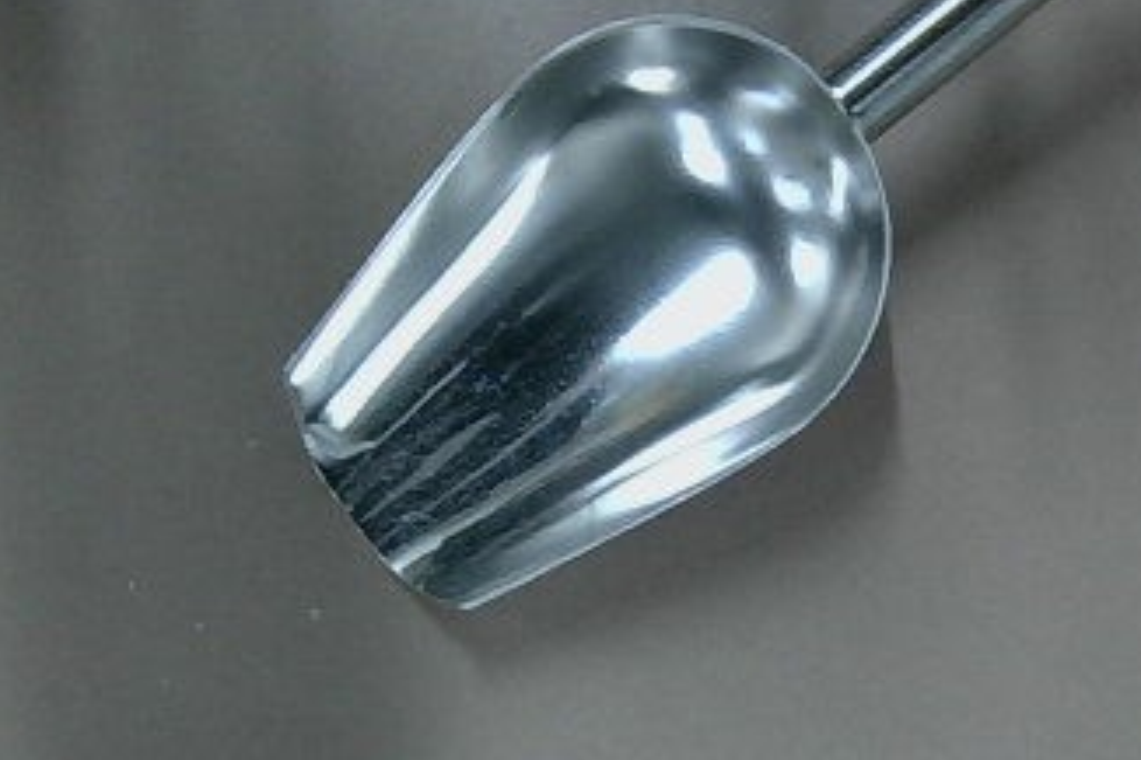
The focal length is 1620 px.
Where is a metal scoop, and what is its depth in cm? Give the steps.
Position in the image: (610, 351)
Edges: (624, 23), (887, 285)
Apparent size = sqrt((887 - 624)^2 + (285 - 23)^2) = 371 px
Real size: about 7.9 cm
Depth = focal length * real size / apparent size = 1620 * 7.9 / 371 = 34.5 cm
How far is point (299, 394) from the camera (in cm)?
36.7
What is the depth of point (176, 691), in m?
0.377
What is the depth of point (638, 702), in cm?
37.8
